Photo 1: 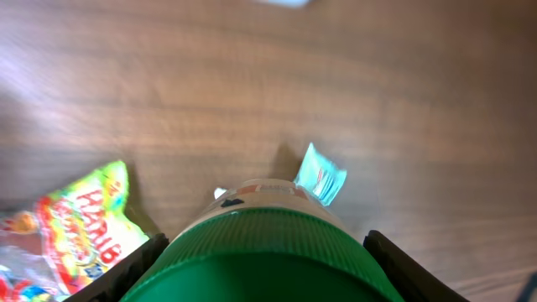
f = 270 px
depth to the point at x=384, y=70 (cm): 43.0
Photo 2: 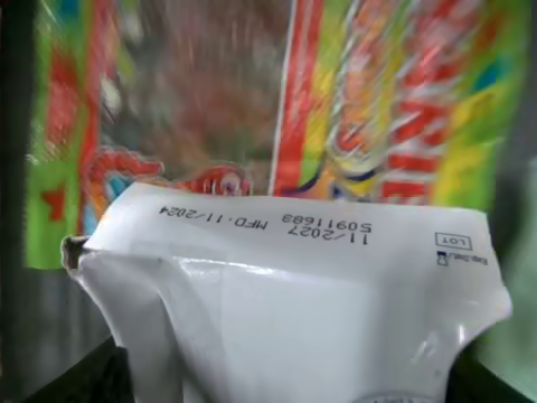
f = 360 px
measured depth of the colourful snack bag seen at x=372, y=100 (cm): 11.8
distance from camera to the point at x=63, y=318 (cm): 15.8
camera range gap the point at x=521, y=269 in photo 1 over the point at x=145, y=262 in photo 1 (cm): 48.5
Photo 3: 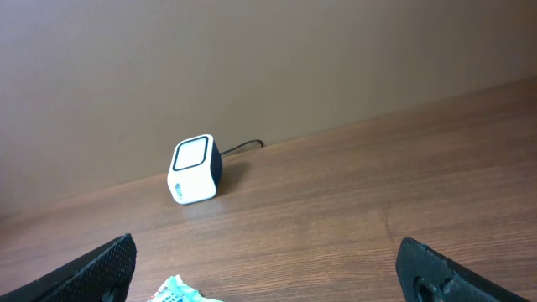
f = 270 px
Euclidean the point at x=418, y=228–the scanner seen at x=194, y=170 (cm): 36.3
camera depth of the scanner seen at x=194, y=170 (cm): 50.0
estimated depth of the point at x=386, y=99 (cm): 57.7
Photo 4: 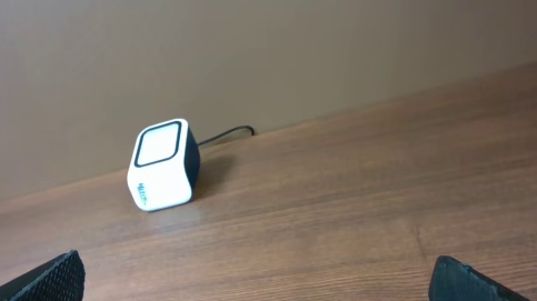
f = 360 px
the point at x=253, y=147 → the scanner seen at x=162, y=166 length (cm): 16.7
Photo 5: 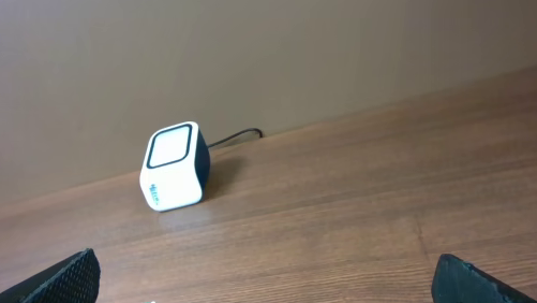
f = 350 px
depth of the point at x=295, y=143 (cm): 58.4
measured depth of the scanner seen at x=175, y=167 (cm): 49.9
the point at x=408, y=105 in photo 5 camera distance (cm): 57.0
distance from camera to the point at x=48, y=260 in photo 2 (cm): 14.9
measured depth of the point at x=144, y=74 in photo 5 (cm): 60.7
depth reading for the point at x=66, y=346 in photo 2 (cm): 15.8
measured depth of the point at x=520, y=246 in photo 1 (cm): 55.4
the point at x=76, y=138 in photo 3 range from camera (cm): 68.2
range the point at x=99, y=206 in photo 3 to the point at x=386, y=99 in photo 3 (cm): 71.0
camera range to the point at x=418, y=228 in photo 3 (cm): 30.6
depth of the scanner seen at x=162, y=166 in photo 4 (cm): 49.6
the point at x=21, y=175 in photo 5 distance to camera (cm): 73.7
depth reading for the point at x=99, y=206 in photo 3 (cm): 65.5
